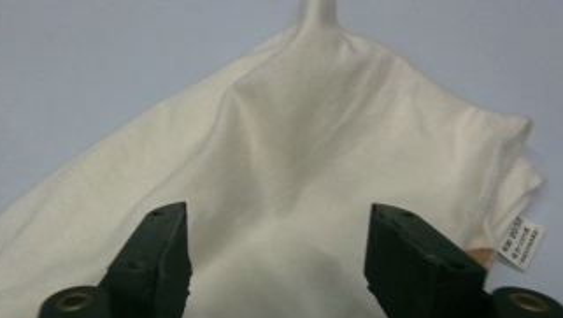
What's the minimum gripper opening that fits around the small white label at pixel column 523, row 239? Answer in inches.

Approximately 0.4 in.

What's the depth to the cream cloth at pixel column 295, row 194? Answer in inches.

The camera is 6.0 in from the cream cloth at pixel column 295, row 194.

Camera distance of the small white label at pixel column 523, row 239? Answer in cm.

Depth: 13.9 cm.

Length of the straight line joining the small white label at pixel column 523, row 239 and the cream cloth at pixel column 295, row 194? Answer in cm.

Looks like 8.5 cm.

